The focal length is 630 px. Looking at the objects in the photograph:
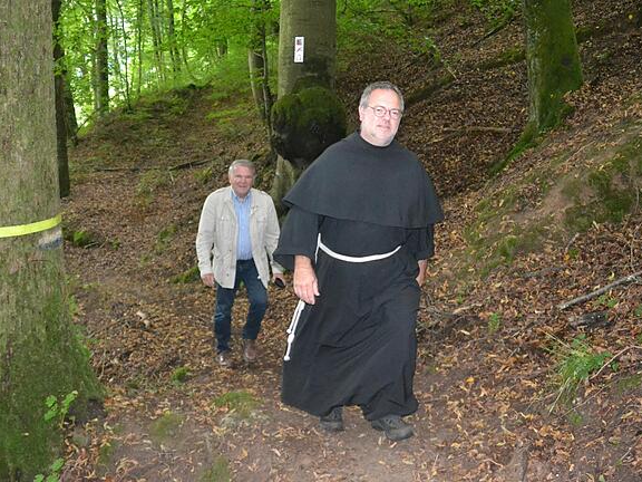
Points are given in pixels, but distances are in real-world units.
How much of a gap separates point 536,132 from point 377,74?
636cm

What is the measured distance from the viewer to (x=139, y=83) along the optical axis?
23.0 m

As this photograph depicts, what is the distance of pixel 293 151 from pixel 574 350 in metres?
5.01

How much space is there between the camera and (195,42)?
11.4 meters

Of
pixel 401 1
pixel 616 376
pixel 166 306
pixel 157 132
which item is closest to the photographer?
pixel 616 376

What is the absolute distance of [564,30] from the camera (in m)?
8.22

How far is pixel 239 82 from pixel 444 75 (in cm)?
579

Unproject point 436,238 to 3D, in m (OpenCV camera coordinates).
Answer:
(1.35, -0.03, 7.55)

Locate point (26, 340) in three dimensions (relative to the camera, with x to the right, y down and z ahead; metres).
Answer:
(-1.99, 0.68, 4.18)

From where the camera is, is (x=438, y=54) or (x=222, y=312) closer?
(x=222, y=312)

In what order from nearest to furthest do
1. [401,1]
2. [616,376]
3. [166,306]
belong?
[616,376] → [166,306] → [401,1]

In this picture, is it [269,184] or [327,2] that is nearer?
[327,2]

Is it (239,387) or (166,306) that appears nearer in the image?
(239,387)

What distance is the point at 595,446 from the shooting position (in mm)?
3543

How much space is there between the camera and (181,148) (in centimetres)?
1803

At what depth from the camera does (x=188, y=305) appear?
8.29m

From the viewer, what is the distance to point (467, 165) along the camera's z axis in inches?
359

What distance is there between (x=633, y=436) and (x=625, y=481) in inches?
11.6

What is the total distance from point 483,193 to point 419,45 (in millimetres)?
6710

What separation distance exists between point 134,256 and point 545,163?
683 cm

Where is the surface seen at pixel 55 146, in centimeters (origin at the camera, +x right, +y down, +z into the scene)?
(-181, -64, 422)

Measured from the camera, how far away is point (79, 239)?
11.7 metres

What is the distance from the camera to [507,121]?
9629 mm
